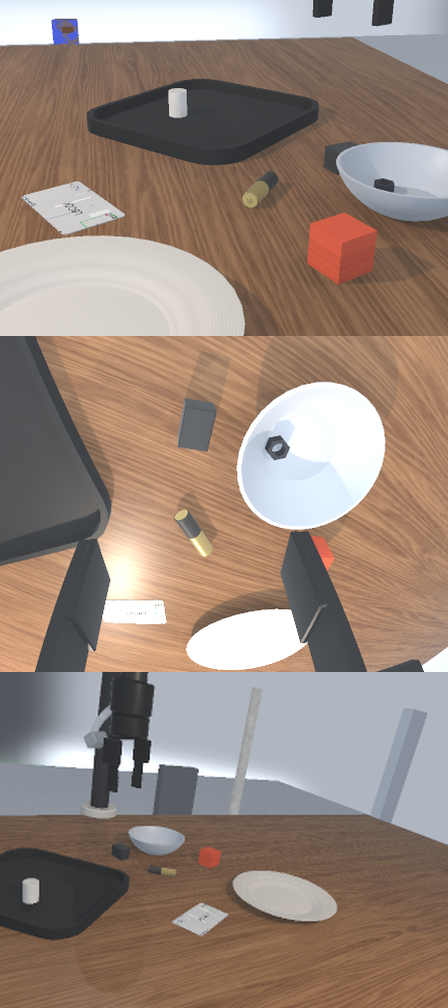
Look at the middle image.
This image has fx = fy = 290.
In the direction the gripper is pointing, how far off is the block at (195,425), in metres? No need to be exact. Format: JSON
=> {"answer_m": 0.12}
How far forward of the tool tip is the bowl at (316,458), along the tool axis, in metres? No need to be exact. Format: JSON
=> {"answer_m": 0.14}
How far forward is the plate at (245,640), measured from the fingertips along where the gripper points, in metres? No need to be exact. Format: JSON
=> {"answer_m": 0.14}
